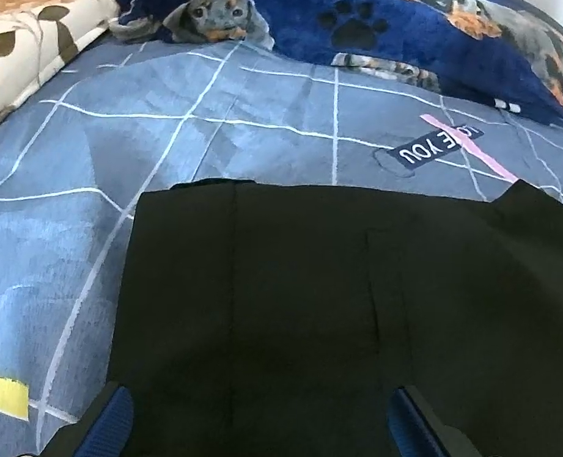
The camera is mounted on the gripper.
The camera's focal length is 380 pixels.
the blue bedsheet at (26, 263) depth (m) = 0.16
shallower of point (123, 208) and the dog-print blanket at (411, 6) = point (123, 208)
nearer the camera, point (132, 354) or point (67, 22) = point (132, 354)
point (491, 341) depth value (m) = 0.16
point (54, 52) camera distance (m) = 0.35
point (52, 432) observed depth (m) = 0.10
